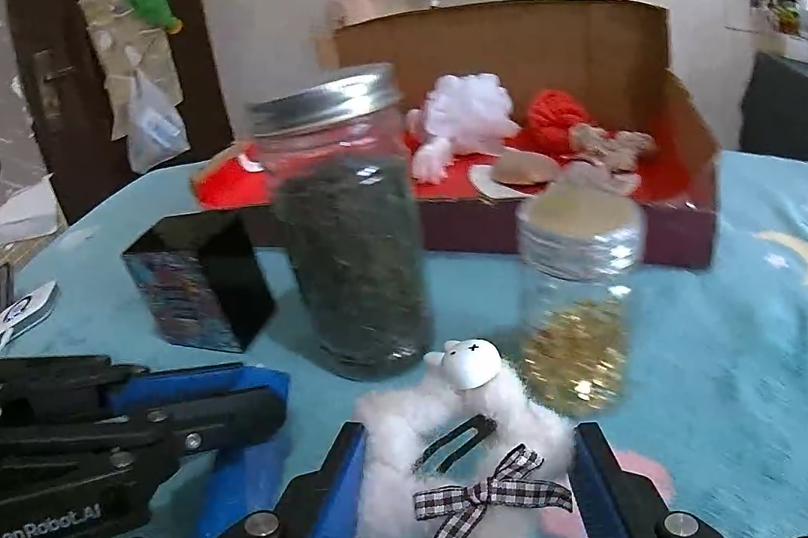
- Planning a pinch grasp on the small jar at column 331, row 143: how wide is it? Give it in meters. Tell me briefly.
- About 0.054 m, judging by the image.
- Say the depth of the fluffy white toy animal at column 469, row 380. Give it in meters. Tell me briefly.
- Maybe 0.119 m.
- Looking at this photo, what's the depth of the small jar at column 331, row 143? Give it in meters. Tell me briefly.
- Around 0.142 m.
